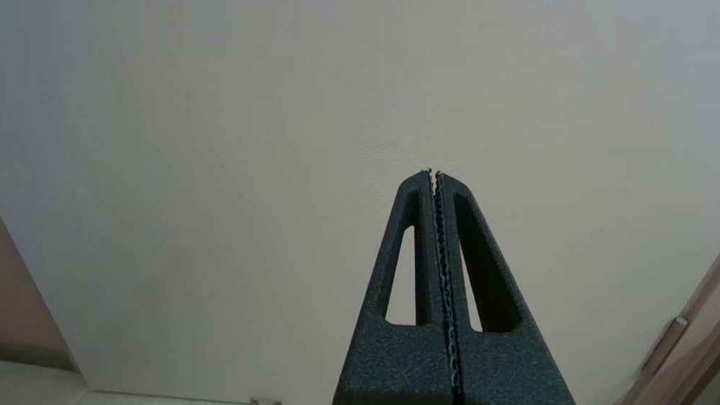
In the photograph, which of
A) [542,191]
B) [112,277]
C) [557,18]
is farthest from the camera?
[112,277]

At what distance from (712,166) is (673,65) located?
130 millimetres

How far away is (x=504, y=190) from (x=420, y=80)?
0.16 meters

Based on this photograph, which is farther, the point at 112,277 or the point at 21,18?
the point at 112,277

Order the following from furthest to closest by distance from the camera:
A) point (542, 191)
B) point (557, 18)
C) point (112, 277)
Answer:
point (112, 277) → point (542, 191) → point (557, 18)

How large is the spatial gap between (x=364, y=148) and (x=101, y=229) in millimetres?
372

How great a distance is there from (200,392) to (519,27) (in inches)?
30.19

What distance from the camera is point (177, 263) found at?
0.63 meters

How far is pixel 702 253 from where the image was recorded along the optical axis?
1.695ft

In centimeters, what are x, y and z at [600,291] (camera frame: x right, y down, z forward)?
(31.6, 11.7, 57.4)

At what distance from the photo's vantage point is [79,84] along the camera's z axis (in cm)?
49.5

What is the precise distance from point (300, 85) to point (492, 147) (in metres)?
0.21

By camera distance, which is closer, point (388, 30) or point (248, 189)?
point (388, 30)

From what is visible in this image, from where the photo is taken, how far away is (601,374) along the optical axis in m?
0.68

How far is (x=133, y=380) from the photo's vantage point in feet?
2.70

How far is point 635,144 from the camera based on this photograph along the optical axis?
1.477ft

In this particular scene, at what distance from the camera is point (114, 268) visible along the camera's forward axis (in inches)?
25.64

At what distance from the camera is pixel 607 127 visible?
17.51 inches

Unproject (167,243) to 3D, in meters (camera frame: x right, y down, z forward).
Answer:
(-0.251, 0.054, 0.611)

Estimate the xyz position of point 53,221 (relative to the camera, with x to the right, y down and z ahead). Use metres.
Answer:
(-0.396, 0.025, 0.611)

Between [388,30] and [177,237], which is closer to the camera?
[388,30]

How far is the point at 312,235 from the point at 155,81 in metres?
0.24

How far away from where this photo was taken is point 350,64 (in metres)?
0.45
